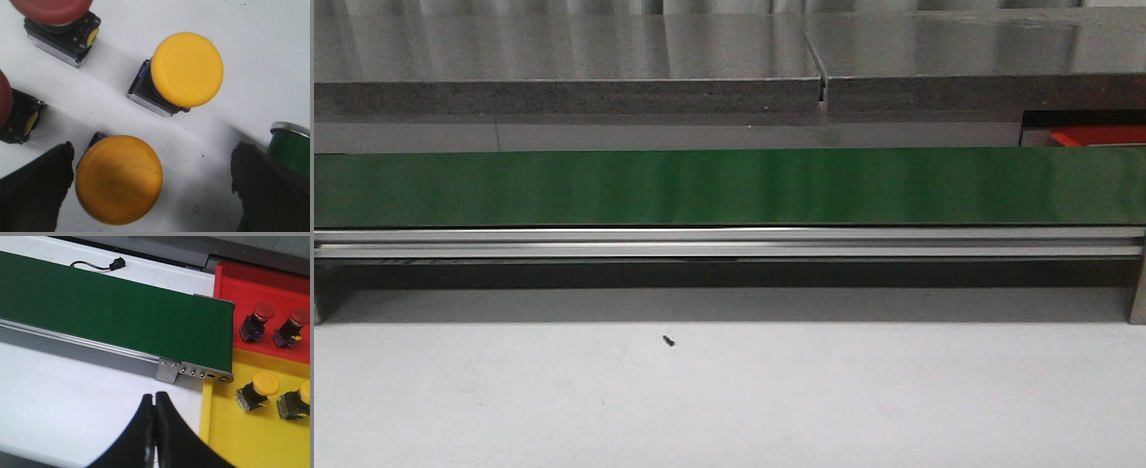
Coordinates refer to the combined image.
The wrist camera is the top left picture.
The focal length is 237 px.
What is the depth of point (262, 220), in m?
0.084
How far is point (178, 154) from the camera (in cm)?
19.0
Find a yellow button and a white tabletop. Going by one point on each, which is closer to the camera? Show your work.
Yellow button: pixel (119, 179), depth ~ 10.4 cm
White tabletop: pixel (271, 43), depth ~ 22.7 cm
Depths: 10.4 < 22.7
Closer: yellow button
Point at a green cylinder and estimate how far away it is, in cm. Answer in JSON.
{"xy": [288, 150], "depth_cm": 13.7}
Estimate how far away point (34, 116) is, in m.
0.135
